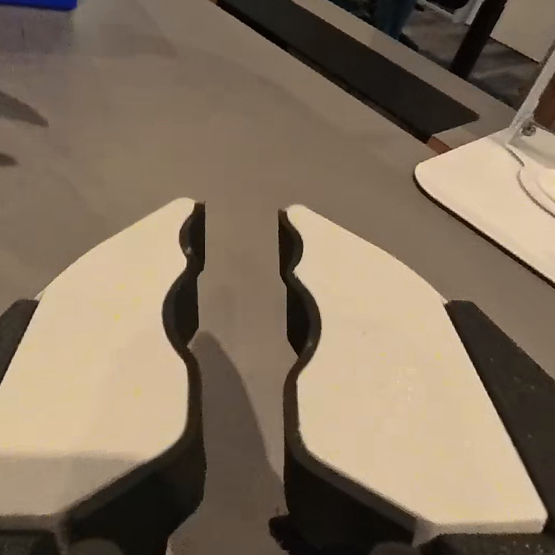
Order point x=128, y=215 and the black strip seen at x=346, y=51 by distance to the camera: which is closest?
point x=128, y=215

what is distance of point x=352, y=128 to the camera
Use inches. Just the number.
16.0

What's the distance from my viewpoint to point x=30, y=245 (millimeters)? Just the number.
229

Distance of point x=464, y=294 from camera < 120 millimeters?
Nope

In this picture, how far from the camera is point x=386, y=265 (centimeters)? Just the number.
10.3

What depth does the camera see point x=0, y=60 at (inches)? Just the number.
12.8

